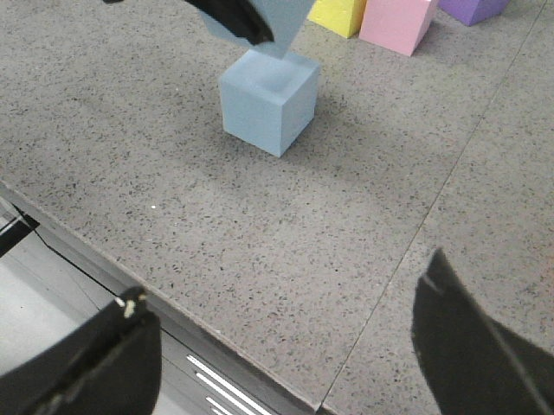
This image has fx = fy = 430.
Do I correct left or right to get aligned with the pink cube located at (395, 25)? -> right
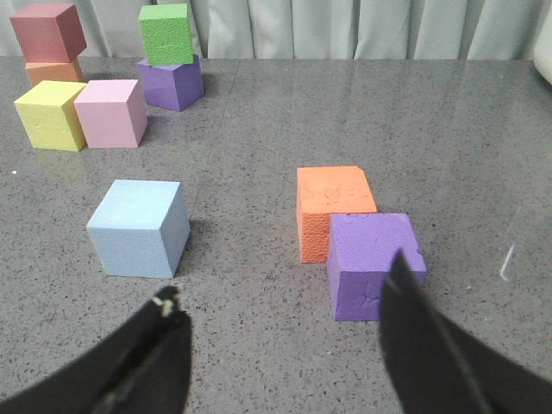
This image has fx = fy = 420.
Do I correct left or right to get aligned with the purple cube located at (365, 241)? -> right
